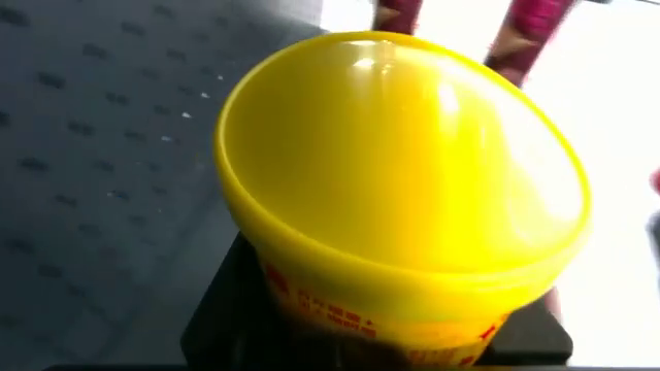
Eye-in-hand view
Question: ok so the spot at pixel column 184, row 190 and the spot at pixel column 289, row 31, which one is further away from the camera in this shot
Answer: the spot at pixel column 289, row 31

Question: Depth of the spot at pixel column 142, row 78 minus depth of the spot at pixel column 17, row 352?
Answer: 1.5 in

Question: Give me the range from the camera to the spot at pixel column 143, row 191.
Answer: 9.1 in

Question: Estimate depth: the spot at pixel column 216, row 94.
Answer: 11.4 in

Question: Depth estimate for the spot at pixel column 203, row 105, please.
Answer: 10.9 in

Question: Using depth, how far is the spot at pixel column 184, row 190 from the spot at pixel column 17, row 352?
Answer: 5.6 in

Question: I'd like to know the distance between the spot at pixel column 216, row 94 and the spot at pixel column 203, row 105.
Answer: 0.8 in

